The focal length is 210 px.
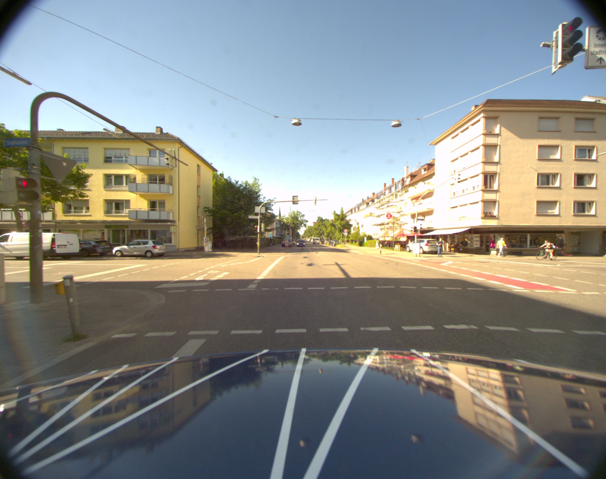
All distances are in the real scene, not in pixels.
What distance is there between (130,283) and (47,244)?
39.0 feet

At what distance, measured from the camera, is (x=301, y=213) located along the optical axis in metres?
69.3

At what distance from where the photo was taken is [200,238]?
2860 cm

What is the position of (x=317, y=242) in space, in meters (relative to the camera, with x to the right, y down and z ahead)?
(3.89, 0.11, 64.36)

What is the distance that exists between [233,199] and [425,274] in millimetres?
24815

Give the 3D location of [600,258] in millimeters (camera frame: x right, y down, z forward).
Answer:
(28465, 1609, 20444)

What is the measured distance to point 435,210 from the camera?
102 ft

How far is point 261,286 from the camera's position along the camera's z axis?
7339 mm

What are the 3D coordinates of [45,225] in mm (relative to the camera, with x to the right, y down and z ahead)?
(-27854, -1756, 22915)

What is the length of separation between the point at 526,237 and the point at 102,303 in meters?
37.1

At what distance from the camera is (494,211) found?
842 inches

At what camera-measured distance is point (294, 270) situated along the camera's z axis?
10713 mm

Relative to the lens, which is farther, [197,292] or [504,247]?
[504,247]

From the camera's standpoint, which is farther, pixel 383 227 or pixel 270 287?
pixel 383 227

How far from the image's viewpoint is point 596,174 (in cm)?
2132

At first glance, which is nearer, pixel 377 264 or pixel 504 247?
pixel 377 264

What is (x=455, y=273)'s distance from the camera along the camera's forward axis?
10451 millimetres

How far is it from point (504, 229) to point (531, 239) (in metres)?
6.48

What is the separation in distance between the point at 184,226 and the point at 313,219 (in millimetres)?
48047

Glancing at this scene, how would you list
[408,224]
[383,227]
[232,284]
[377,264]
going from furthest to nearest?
1. [383,227]
2. [408,224]
3. [377,264]
4. [232,284]

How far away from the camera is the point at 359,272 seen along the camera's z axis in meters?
10.2

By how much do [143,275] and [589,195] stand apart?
126 feet

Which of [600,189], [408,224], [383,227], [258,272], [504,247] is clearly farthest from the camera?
[383,227]
